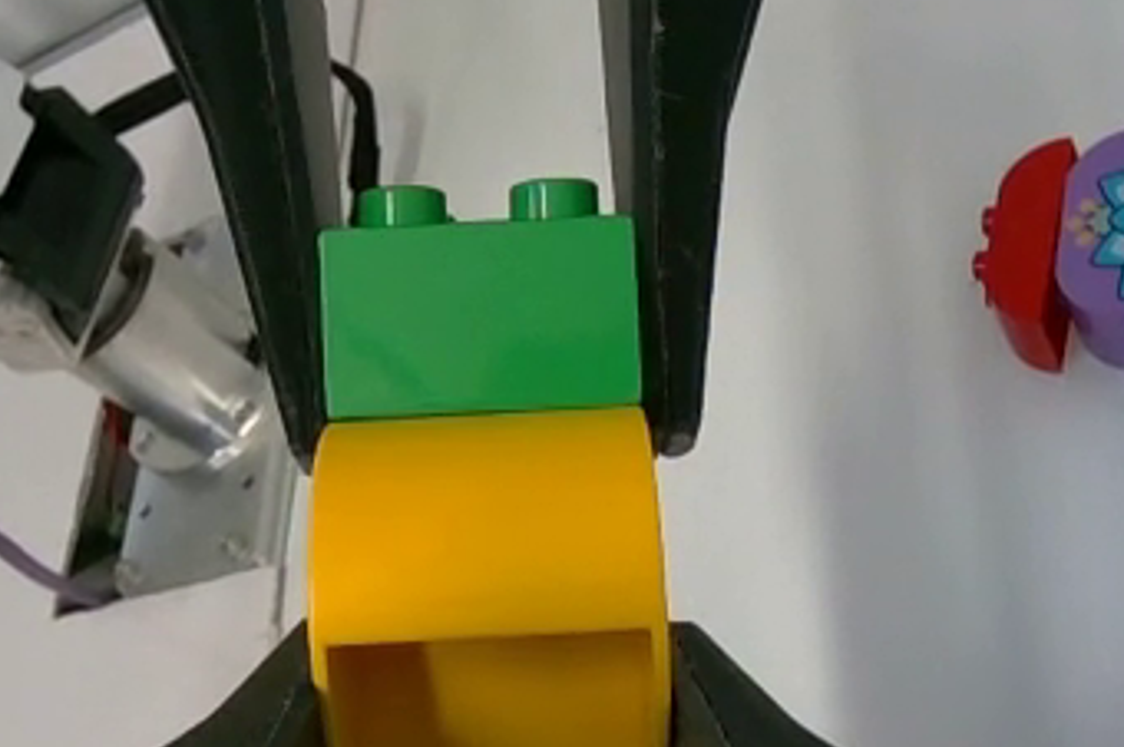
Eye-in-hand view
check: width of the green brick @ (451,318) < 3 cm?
yes
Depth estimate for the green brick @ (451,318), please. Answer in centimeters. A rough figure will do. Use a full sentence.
The green brick @ (451,318) lies at roughly 13 cm from the camera.
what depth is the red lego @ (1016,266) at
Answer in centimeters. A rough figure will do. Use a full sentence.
Looking through the camera, the red lego @ (1016,266) is about 37 cm away.
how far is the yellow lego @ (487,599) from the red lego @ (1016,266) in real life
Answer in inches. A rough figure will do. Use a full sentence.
Measured point to point, the red lego @ (1016,266) and the yellow lego @ (487,599) are 12 in apart.
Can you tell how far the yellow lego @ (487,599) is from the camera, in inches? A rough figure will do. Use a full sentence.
The yellow lego @ (487,599) appears at a camera distance of 5 in.
